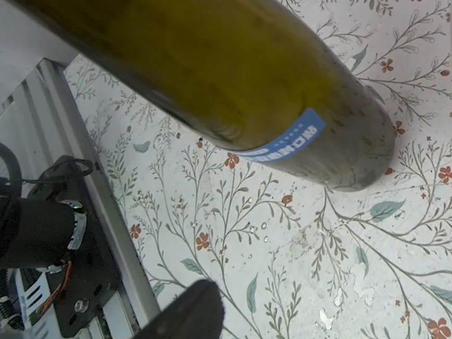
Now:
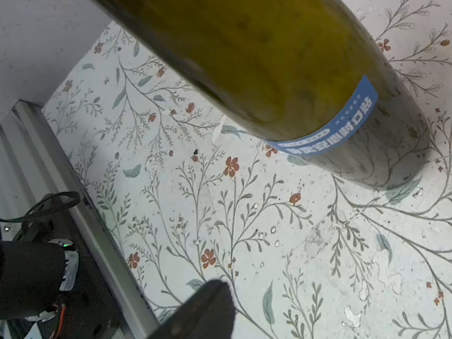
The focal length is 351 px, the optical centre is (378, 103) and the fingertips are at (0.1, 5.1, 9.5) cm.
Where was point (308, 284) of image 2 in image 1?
[289, 282]
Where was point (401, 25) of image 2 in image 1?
[406, 48]
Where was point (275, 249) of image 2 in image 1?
[263, 244]
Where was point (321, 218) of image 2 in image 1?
[308, 223]
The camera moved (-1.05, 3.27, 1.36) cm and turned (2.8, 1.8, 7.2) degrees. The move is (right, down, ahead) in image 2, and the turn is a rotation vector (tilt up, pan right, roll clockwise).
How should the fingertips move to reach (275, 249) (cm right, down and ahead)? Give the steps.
In image 1: (263, 244)
Lens distortion: small
Without the rotation = (263, 244) rotated by (-2.8, -1.8, -7.2) degrees = (268, 280)
Parallax in y = 280 - 249 = 31 px
Pixels from centre = 280 - 103 = 177 px
Depth = (focal length * move down - pixels from centre * move ahead) / parallax = (351 * 3.27 - 177 * 1.36) / 31 = (1147.77 - 240.72) / 31 = 907.05 / 31 = 29.3 cm
Right of the camera: about -8.7 cm
Down from the camera: about 11.4 cm
Offset = (right, down, depth) - fingertips = (-8.7, 11.4, 29.3) - (0.1, 5.1, 9.5) = (-8.8, 6.3, 19.8) cm
Between the fingers? no
